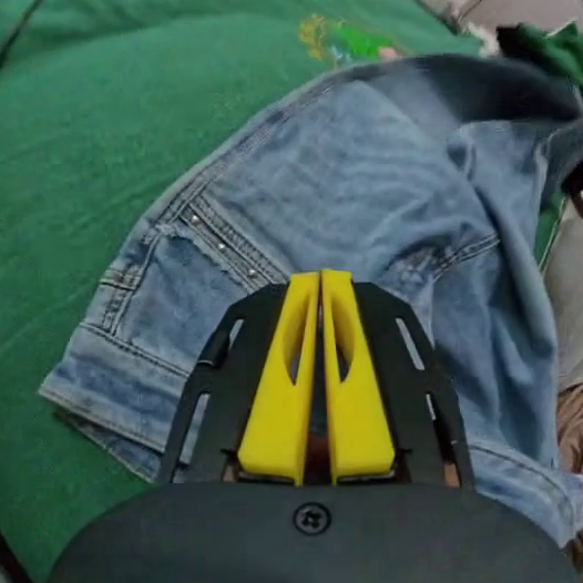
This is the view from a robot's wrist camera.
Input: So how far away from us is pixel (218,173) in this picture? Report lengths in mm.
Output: The camera is 294 millimetres from pixel (218,173).
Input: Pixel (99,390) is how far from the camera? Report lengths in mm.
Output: The depth is 208 millimetres.
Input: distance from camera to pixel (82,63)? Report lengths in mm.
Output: Roughly 285 millimetres.
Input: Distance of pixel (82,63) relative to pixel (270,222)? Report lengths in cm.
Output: Estimated: 33.5 centimetres.
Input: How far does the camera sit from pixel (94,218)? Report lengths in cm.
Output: Looks like 25.2 centimetres.
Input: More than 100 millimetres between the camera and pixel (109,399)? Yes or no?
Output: Yes.
